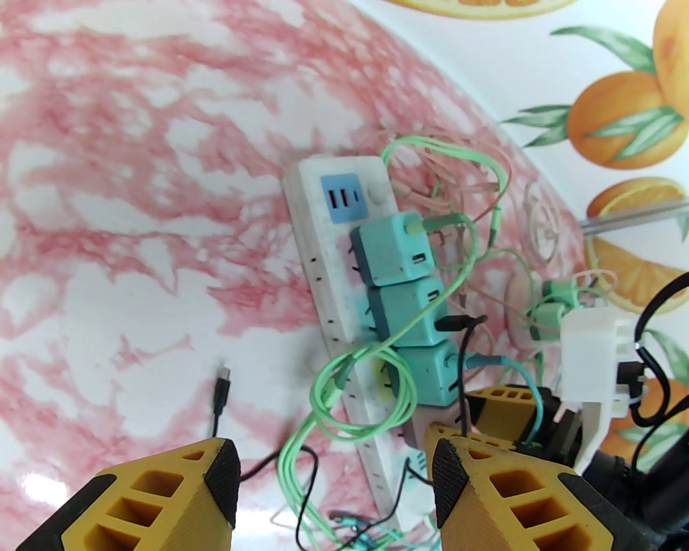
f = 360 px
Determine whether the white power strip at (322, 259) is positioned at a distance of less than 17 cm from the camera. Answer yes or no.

No.

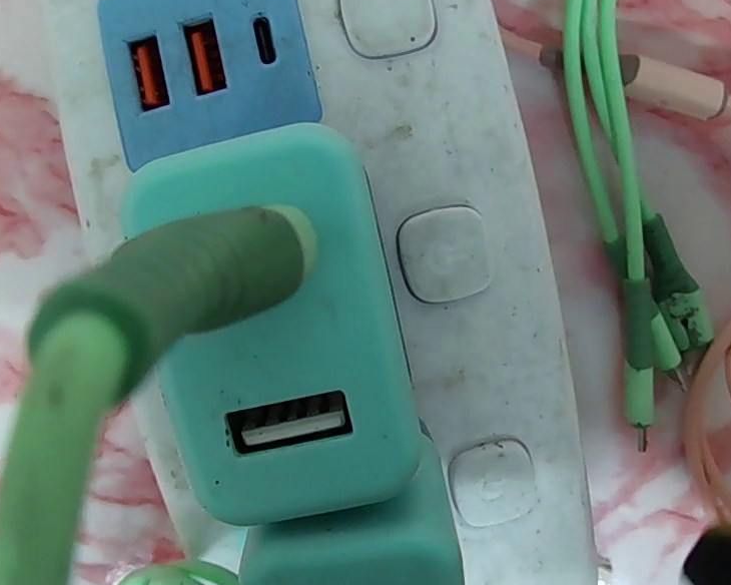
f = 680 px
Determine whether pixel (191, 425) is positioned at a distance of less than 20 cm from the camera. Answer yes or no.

Yes.

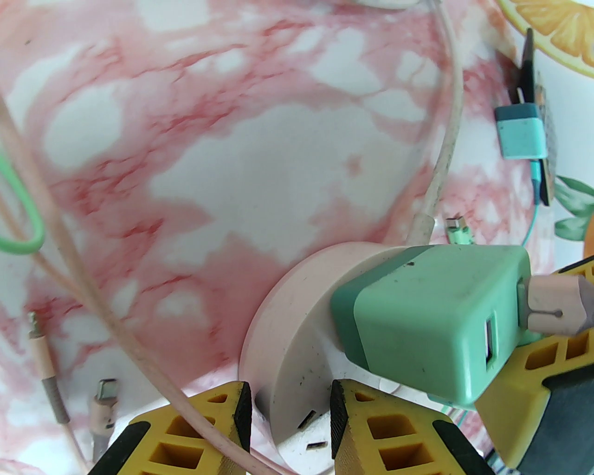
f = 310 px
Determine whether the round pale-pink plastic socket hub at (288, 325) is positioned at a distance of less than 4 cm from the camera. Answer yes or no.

No.

